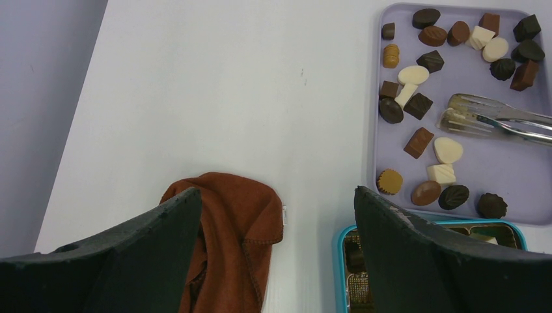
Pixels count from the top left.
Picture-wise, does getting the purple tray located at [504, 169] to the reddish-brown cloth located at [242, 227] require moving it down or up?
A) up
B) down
B)
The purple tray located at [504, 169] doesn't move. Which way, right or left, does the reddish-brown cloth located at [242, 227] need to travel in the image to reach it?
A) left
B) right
B)
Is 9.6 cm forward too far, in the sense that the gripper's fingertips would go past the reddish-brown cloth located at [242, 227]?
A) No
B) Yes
B)
